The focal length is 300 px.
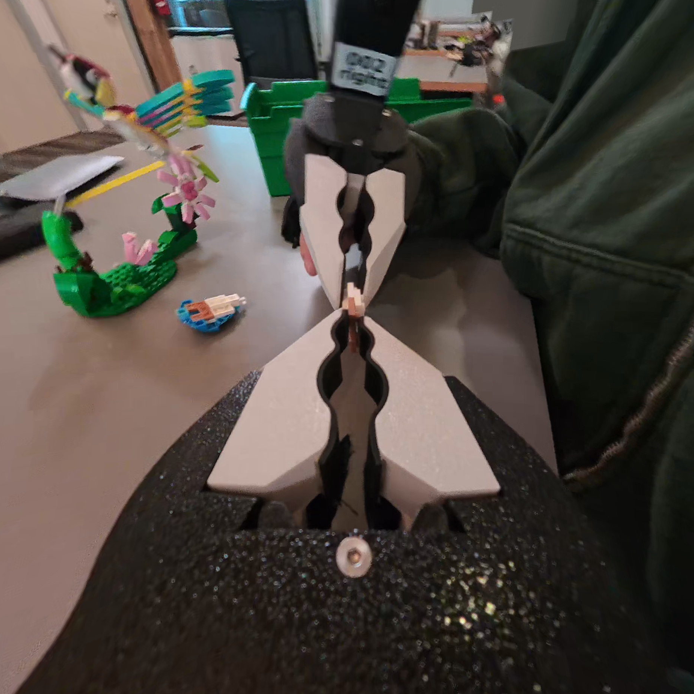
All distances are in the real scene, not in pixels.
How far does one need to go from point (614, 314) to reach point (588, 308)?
0.01 metres

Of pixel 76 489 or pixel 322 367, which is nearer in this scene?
pixel 322 367

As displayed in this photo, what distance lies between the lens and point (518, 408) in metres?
0.20

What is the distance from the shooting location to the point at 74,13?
10.210 feet

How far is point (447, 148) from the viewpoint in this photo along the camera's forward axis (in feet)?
0.94

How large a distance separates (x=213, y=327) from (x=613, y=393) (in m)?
0.26

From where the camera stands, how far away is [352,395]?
204 millimetres

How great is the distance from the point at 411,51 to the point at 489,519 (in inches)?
120.67

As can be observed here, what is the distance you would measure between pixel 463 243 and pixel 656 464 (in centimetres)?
26.9

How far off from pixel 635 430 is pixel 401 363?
12.7 cm

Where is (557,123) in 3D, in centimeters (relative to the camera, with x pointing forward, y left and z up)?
(21.3, -14.9, 15.9)

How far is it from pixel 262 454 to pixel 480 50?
2886mm

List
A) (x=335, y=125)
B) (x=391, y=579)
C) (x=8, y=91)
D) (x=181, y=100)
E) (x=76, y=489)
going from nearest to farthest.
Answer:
(x=391, y=579) < (x=76, y=489) < (x=335, y=125) < (x=181, y=100) < (x=8, y=91)

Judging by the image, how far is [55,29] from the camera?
2970mm

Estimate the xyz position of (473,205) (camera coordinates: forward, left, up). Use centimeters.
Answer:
(31.4, -13.2, 14.7)

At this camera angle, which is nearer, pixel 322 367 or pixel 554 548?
pixel 554 548

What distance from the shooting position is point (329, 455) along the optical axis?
0.07m

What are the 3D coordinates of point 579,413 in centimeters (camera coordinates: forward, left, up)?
(17.7, -13.7, -3.9)

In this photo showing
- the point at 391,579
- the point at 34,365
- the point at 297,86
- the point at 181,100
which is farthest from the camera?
the point at 297,86

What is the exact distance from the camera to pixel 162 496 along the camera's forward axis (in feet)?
0.20

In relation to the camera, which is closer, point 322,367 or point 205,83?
point 322,367

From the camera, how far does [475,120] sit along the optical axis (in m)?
0.28

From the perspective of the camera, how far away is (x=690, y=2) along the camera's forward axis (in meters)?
0.14
